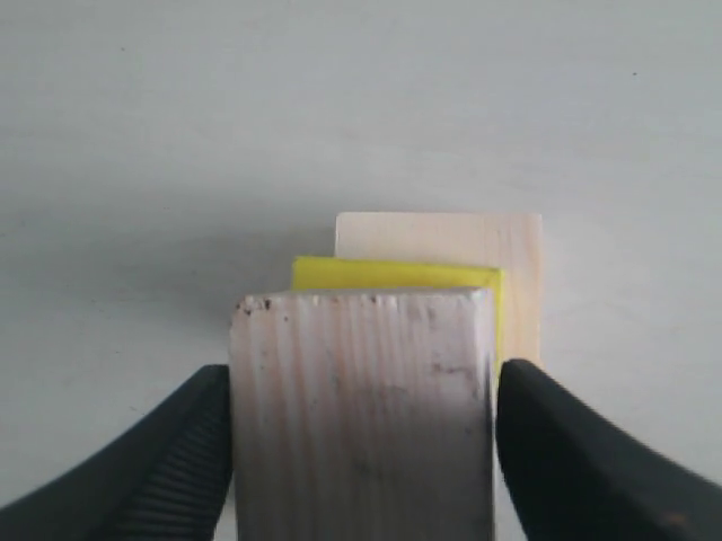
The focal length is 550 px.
<question>Figure out whether the spot at column 130, row 200 or the spot at column 696, row 468 is nearer the camera.</question>
<answer>The spot at column 696, row 468.</answer>
<question>From the camera, how far is the spot at column 280, row 377?</question>
<answer>Roughly 4.1 in.</answer>
<question>Could you check if the spot at column 531, row 273 is closer to the camera than 18 in? Answer yes or no.</question>
<answer>Yes.</answer>
<question>Which lies at a shorter distance from the camera: the spot at column 36, row 89 or the spot at column 661, row 143?</question>
<answer>The spot at column 661, row 143.</answer>
